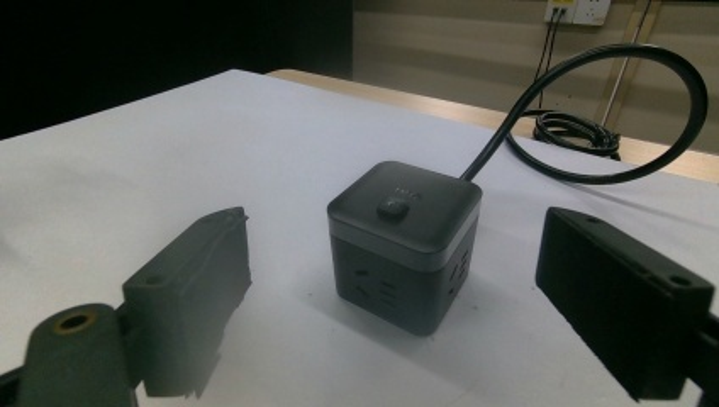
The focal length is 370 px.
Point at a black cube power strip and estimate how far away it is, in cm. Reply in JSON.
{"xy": [406, 245], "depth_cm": 15.1}
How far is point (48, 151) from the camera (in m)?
0.368
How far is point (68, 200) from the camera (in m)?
0.292
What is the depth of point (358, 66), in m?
1.686
